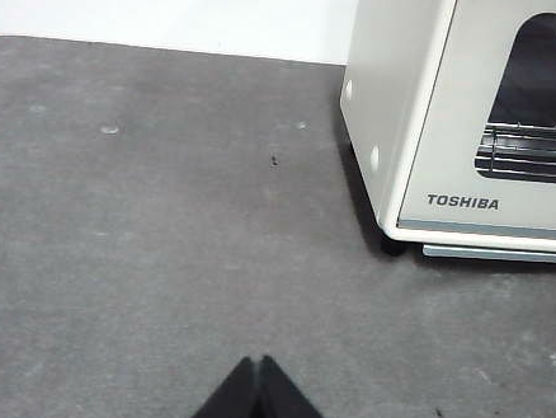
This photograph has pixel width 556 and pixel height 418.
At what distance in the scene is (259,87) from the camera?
0.633 m

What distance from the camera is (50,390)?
0.848 ft

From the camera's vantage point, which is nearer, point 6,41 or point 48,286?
point 48,286

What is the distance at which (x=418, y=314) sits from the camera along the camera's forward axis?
33.4cm

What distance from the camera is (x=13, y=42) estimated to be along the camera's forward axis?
67.8 cm

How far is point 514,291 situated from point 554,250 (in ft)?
0.110

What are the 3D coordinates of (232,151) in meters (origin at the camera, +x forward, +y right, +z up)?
(0.490, -0.038, 0.048)

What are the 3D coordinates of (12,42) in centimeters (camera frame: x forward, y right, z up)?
(67.8, -31.2, 19.5)

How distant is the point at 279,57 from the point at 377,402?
522mm

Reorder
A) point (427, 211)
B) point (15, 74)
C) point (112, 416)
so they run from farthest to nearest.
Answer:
point (15, 74)
point (427, 211)
point (112, 416)

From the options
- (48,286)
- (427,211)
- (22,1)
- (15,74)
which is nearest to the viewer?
(48,286)

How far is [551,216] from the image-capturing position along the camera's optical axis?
349 mm

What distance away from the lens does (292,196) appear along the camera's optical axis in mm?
436

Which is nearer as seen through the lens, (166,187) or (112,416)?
(112,416)

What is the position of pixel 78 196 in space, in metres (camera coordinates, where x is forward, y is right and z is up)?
(0.404, -0.141, 0.009)

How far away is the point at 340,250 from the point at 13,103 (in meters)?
0.343

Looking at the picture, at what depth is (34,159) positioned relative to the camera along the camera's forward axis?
0.441 metres

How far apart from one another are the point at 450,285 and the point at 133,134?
0.293 m

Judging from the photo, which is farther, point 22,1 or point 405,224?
point 22,1

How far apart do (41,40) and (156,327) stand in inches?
20.61

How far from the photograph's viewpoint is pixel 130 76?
617 mm

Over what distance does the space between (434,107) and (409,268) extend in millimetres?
112

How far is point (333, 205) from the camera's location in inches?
16.96
